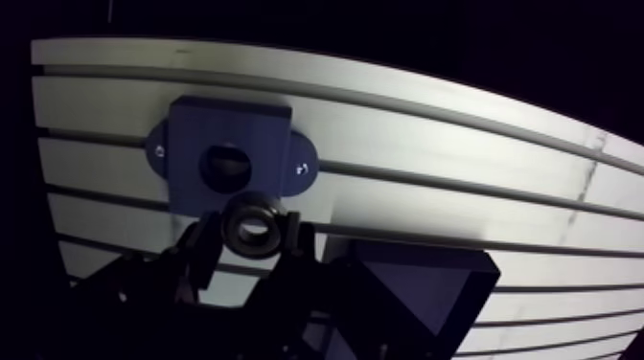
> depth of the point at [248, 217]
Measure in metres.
Somewhere near 0.172m.
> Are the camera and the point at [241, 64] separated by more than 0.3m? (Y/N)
N
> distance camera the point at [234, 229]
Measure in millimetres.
The point at [234, 229] sits about 173mm away.
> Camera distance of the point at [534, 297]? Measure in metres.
It's 0.326m away.
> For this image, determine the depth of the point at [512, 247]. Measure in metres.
Roughly 0.298m.
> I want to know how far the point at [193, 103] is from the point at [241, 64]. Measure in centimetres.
About 3.9cm apart.
